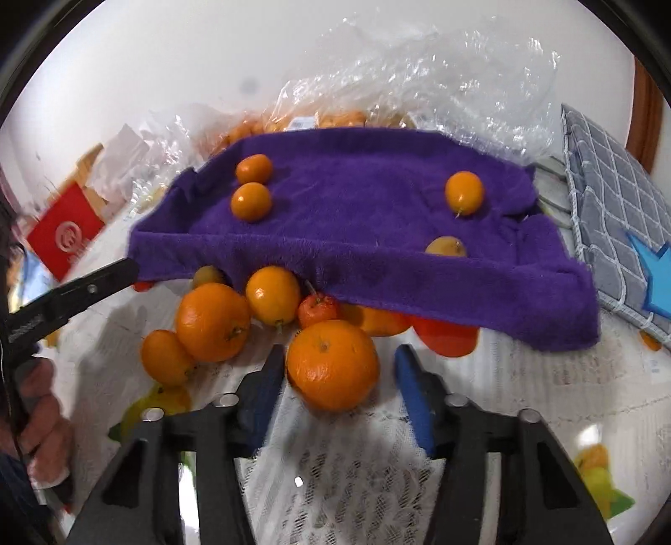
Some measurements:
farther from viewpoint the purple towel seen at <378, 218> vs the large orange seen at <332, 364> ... the purple towel
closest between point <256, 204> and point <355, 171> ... point <256, 204>
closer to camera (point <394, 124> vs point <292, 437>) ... point <292, 437>
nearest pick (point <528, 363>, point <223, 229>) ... point <528, 363>
